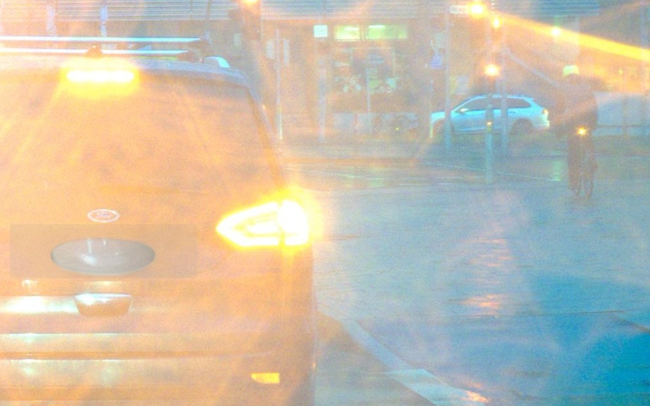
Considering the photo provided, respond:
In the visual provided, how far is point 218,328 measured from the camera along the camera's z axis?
26.8ft

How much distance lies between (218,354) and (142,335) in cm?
30

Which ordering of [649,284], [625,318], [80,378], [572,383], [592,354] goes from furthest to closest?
[649,284] → [625,318] → [592,354] → [572,383] → [80,378]

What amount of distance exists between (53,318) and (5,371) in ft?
0.87

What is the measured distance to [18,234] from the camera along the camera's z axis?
8.06 metres

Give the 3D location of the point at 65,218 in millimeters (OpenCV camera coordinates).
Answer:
(-970, 56, 8059)

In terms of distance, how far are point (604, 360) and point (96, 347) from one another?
5633mm

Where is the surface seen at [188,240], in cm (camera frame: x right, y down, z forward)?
(-52, 14, 811)

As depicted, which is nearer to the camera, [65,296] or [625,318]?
[65,296]

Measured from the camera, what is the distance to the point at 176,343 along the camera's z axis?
27.0 ft

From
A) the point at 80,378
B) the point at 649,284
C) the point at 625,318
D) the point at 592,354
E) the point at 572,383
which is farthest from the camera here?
the point at 649,284

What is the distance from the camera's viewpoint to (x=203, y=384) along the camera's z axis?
26.7 feet

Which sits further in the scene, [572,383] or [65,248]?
[572,383]

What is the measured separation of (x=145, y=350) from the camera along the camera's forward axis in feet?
26.7

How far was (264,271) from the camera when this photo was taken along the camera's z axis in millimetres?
8168

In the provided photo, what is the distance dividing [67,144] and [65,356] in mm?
794

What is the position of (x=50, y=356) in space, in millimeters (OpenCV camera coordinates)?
(-1033, 576, 8118)

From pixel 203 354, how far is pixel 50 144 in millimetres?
972

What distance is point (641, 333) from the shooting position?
46.5 feet

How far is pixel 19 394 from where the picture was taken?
8.06 m

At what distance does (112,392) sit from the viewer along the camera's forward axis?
26.4 ft

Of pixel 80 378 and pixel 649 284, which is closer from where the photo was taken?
pixel 80 378

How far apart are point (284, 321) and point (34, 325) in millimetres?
944
